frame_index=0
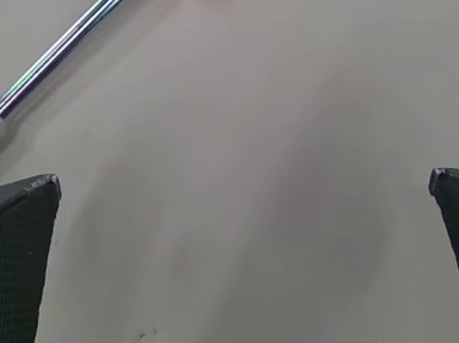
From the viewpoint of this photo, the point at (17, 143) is 14 cm away.
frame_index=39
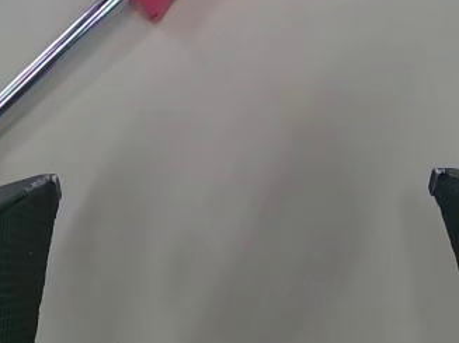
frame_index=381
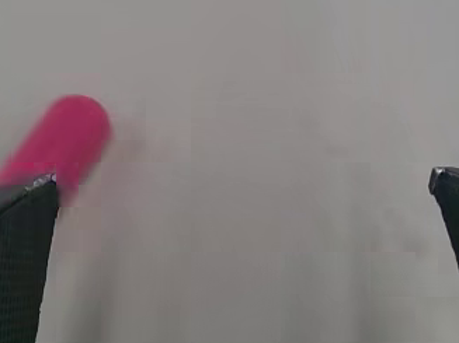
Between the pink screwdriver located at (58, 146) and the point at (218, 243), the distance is 6 cm.
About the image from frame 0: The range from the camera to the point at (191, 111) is 14 cm.
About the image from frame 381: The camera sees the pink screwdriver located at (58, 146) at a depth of 18 cm.
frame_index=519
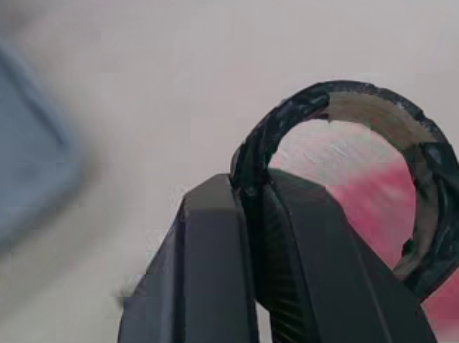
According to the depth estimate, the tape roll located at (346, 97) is 9 cm from the camera.
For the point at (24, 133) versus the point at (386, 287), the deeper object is the point at (24, 133).
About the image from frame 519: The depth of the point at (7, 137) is 22 cm.
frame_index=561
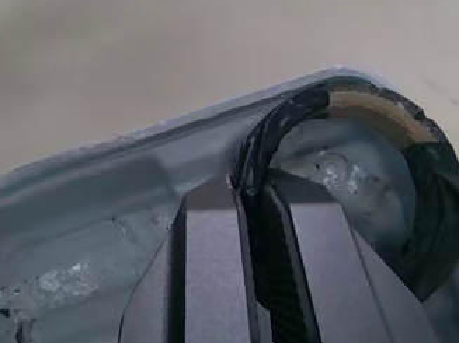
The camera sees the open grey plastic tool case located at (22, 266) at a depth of 14 cm.
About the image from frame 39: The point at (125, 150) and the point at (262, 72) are 4 cm apart.
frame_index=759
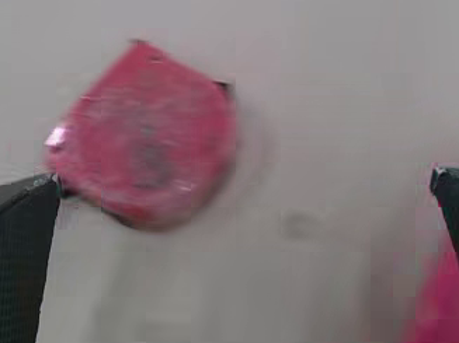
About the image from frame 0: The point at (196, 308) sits 13 cm from the camera.
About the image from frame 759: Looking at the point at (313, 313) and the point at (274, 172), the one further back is the point at (274, 172).
